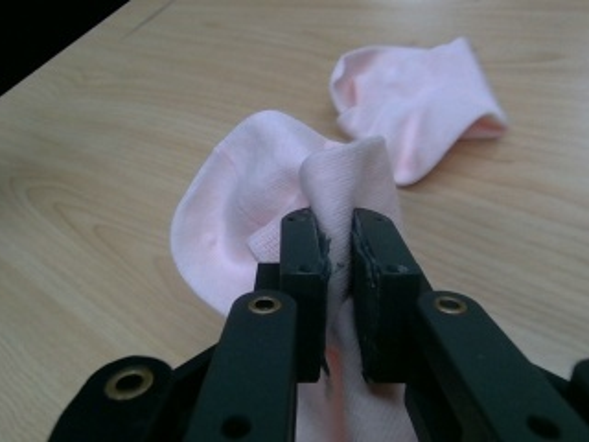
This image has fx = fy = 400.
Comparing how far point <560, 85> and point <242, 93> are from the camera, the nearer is point <560, 85>.
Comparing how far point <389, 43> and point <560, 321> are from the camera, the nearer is point <560, 321>.
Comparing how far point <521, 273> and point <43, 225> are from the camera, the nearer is point <521, 273>.
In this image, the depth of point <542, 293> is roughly 159 mm.
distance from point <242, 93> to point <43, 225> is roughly 166 mm
